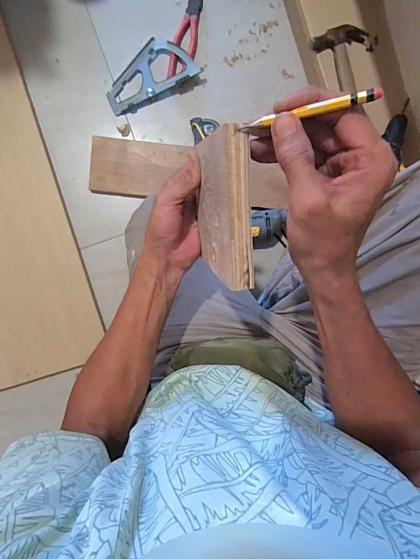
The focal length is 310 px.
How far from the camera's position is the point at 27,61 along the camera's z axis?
0.72 m

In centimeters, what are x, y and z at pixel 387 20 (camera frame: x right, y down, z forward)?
(37.8, -55.1, 66.3)

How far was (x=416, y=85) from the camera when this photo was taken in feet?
2.15

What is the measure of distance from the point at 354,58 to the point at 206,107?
0.33m

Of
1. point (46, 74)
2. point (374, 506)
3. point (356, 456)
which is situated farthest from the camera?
point (46, 74)

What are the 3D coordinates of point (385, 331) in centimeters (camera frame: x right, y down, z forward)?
(22.8, 6.8, 40.4)

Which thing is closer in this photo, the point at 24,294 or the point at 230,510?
the point at 230,510

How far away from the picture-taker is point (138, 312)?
39.4 centimetres

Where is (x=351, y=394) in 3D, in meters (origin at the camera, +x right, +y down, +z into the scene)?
(0.146, 0.119, 0.323)

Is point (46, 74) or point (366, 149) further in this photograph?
point (46, 74)

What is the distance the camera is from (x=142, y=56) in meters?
0.74

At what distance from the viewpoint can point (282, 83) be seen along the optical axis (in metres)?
0.78

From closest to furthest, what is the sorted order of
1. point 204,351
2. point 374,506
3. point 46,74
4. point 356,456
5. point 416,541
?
point 416,541 → point 374,506 → point 356,456 → point 204,351 → point 46,74

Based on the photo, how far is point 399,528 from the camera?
203mm

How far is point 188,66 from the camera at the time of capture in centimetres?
73.0

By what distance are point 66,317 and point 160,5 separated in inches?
30.81

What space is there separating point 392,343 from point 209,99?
68.0 centimetres

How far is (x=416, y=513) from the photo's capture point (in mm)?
206

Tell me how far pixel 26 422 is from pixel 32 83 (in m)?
0.80

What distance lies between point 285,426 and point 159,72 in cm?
80.5

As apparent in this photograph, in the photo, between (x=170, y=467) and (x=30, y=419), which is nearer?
(x=170, y=467)

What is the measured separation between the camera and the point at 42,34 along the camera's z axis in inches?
28.29
